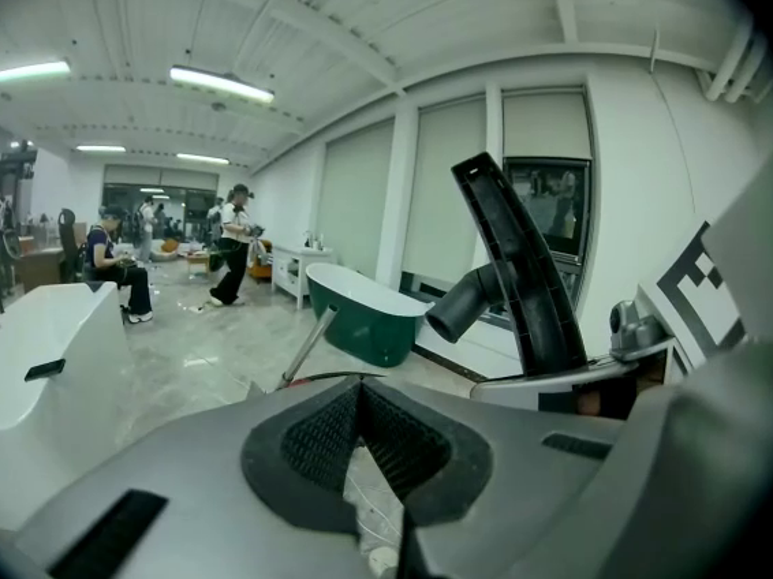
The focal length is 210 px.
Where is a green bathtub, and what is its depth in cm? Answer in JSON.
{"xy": [374, 325], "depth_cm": 156.5}
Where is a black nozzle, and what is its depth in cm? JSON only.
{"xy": [478, 291], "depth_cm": 16.3}
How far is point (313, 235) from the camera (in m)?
3.199
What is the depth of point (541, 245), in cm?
13.5
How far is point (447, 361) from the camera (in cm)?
168.4
